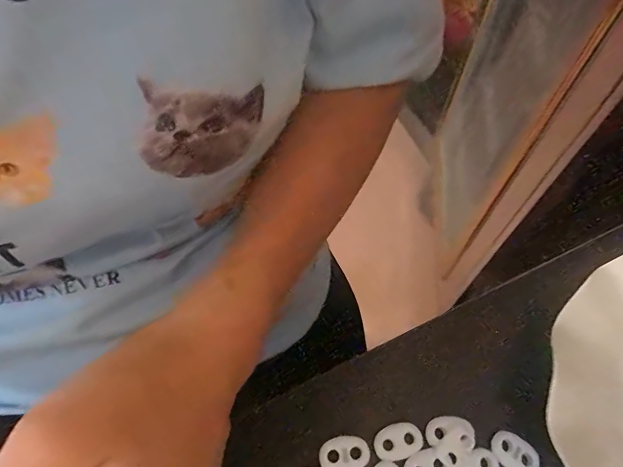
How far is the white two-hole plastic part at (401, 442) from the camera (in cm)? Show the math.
Endpoints: (373, 443), (423, 443)
Physical span: about 2.3 cm
Span in the image = 423 - 373 = 50 px
Focal length: about 420 px
Depth = focal length * physical span / span in the image = 420 * 2.3 / 50 = 19.3 cm
